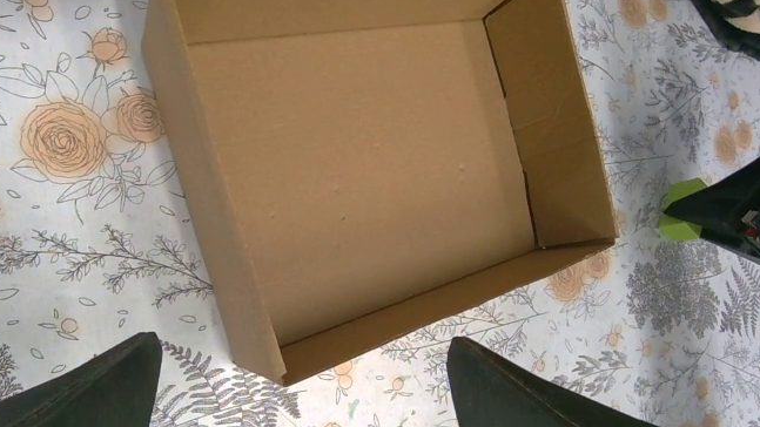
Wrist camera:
1. The box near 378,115 is to the right of the end effector, true?
yes
2. how much to nudge the hand left or right for the cloth near 5,248
left by 14.5 cm
3. Lateral shift needed to align the end effector with the green block?
right by 32.9 cm
4. How far ahead of the fingertips, along the approach axis, is the box?
21.6 cm
5. How much further along its pointing direction must the tool tip go to reach the level of the green block?
24.2 cm
6. Along the approach direction, how far must the gripper still advance to reach the cloth near 5,248?
8.4 cm
